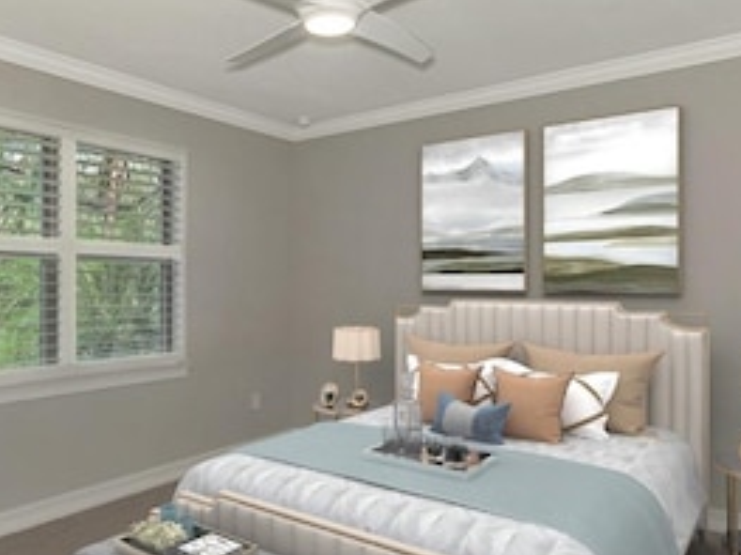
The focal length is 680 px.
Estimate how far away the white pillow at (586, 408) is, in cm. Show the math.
Endpoints: (595, 371), (595, 438)
Physical span ≈ 32.0 cm
Apparent span = 438 - 371 = 67 px
Depth = focal length * physical span / apparent span = 680 * 32.0 / 67 = 324.8 cm
